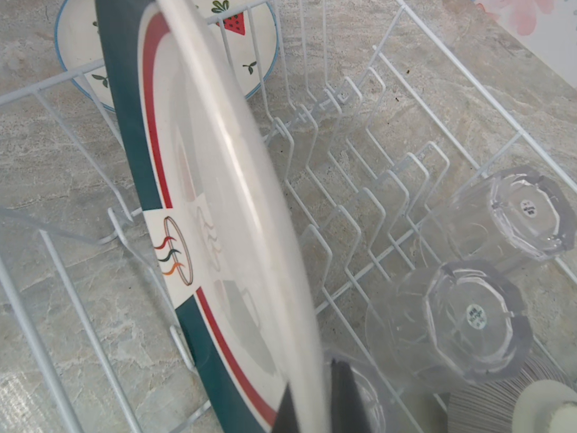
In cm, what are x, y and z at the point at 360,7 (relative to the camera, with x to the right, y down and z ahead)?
(9.6, -26.1, 44.4)

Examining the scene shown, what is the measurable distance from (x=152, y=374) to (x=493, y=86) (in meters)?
0.472

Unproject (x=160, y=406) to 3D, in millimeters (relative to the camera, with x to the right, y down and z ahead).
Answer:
(-90, 126, 277)

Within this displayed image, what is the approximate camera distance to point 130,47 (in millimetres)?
146

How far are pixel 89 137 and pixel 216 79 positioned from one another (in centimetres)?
32.5

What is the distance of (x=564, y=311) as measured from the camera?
1.098 feet

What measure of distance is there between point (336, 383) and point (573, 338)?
0.362 metres

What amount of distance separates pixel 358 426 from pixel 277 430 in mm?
16

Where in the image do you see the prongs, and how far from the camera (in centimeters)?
[387, 188], 35.8 centimeters

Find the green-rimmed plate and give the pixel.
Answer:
(217, 171)

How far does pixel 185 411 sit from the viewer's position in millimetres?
278

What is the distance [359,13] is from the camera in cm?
44.1

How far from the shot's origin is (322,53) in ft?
1.342

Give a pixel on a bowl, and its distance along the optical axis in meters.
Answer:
[486, 412], 0.243 meters

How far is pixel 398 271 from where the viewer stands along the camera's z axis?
0.328 meters

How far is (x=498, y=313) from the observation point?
211 millimetres

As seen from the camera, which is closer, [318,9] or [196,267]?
[196,267]

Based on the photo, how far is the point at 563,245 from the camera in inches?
8.92

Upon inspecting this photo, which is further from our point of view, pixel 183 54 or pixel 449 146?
pixel 449 146

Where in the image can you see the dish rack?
[4,98]

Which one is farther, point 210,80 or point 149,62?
point 149,62
